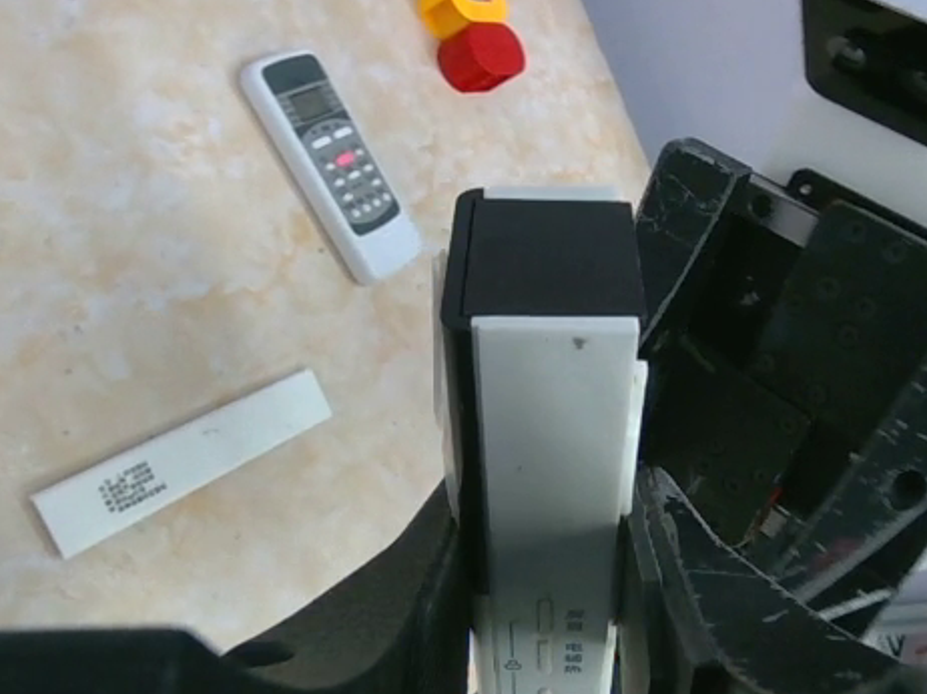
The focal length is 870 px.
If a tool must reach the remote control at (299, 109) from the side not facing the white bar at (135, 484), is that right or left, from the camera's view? right
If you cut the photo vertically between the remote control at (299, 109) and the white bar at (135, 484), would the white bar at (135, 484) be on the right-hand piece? no
